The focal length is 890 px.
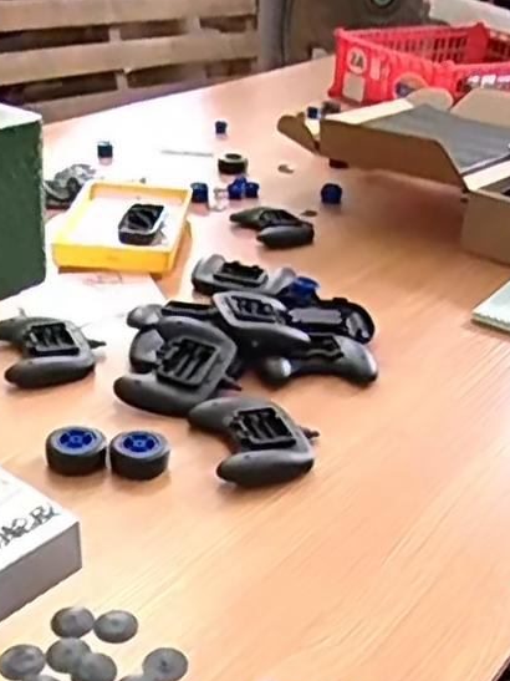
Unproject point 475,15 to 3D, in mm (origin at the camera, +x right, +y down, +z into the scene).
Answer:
(611, -889, 2575)

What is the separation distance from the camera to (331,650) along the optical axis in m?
0.628

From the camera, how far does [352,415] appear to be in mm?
945

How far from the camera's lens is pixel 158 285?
1204 mm

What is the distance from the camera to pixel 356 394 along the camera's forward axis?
100.4 centimetres

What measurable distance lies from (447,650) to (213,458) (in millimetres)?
291

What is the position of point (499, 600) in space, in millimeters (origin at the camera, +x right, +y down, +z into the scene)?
(195, 207, 689)

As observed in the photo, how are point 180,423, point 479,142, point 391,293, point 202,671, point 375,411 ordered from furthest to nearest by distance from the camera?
1. point 479,142
2. point 391,293
3. point 375,411
4. point 180,423
5. point 202,671

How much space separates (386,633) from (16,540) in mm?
458

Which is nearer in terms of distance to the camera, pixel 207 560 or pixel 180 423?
pixel 207 560

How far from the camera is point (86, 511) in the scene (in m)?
0.743

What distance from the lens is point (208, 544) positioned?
715mm

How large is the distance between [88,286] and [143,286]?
2.80 inches

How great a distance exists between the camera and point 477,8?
8.370 feet

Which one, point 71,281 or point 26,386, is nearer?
point 26,386

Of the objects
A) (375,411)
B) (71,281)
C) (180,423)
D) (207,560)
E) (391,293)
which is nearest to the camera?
(207,560)

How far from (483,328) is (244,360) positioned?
37.0 cm

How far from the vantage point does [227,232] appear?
4.637 ft

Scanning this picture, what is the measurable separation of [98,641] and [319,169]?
1292mm

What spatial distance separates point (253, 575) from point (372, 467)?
0.209 m

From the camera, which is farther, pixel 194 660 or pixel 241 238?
pixel 241 238

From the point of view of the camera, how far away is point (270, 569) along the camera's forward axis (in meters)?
0.706

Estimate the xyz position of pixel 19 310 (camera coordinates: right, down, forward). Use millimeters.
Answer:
(-283, -34, 1076)
